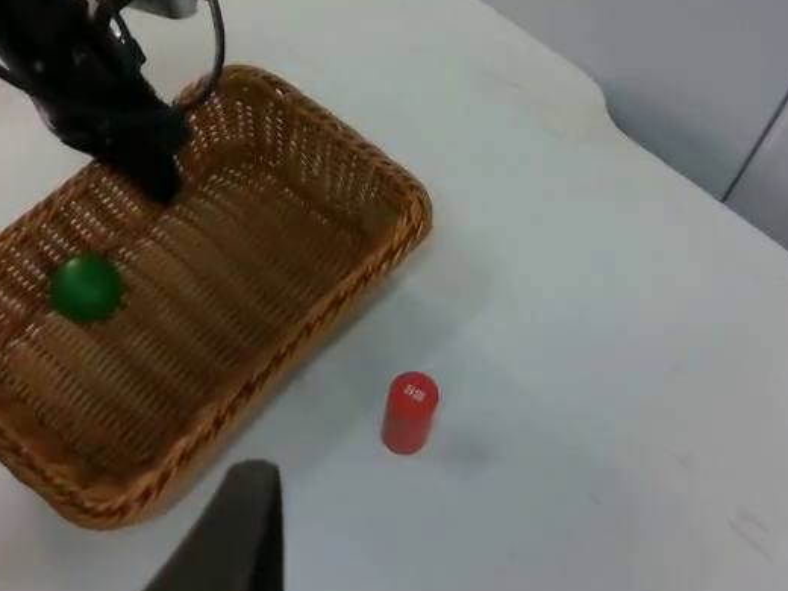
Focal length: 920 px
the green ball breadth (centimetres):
4.5
